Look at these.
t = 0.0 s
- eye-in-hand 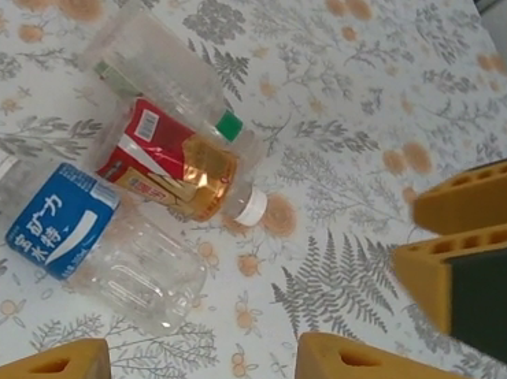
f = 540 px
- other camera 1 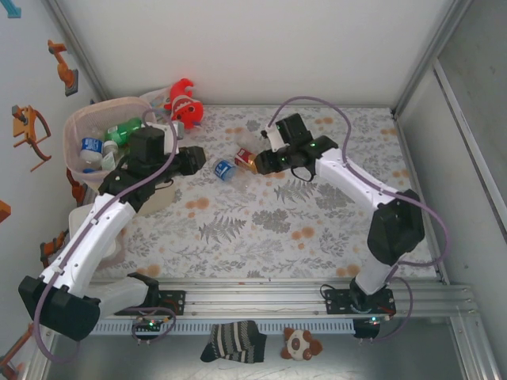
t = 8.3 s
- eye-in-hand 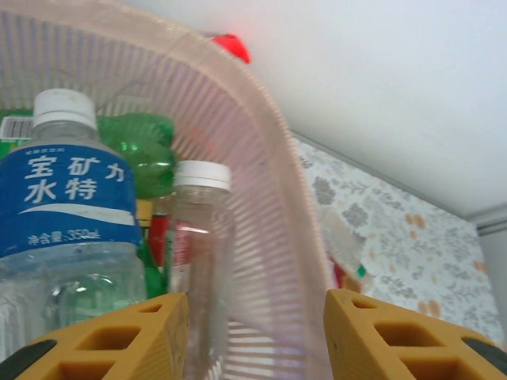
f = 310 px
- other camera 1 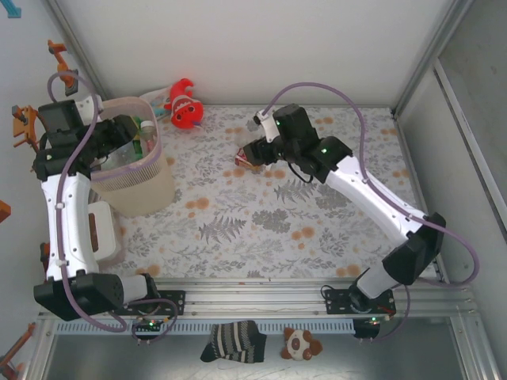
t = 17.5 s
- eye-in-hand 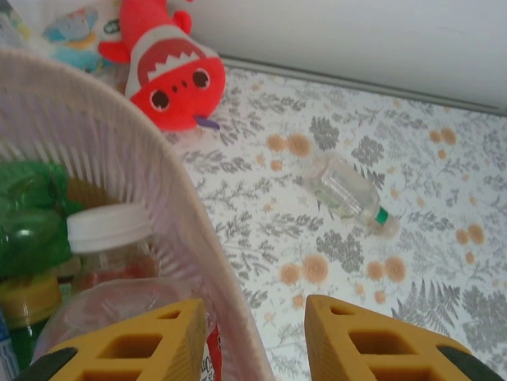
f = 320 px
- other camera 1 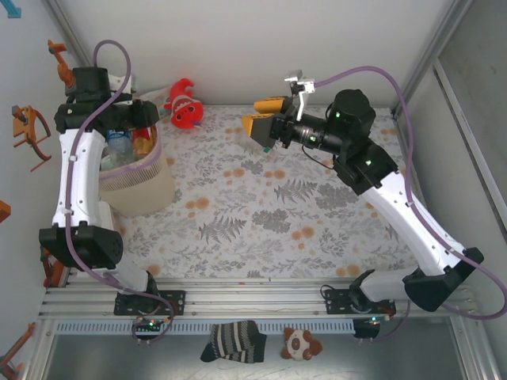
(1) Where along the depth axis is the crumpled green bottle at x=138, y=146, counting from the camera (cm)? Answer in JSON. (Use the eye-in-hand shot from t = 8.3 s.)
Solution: {"answer_cm": 20.5}
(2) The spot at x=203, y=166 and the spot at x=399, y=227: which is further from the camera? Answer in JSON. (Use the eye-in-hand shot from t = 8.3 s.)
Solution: {"answer": "spot at x=399, y=227"}
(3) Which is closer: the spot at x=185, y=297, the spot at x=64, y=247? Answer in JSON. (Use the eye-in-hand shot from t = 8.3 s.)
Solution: {"answer": "spot at x=185, y=297"}
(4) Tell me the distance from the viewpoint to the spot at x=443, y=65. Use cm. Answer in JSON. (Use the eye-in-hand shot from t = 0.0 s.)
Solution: {"answer_cm": 71.1}
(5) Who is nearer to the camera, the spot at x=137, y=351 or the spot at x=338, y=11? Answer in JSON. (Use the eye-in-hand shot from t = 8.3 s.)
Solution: {"answer": "spot at x=137, y=351"}
